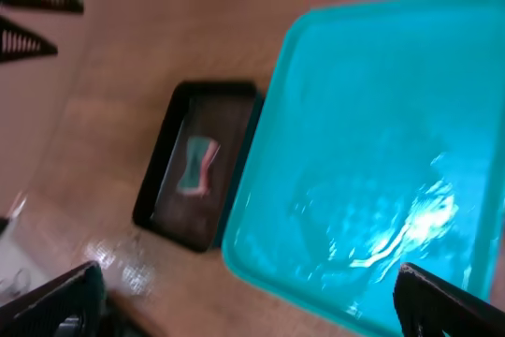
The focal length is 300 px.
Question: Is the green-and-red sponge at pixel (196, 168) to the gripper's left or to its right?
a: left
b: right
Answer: a

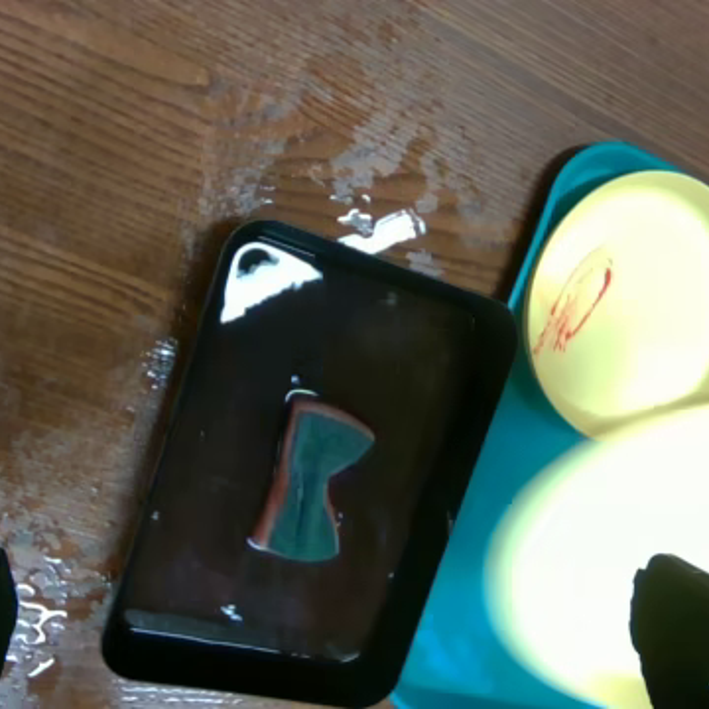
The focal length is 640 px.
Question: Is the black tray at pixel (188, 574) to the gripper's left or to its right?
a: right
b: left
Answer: b

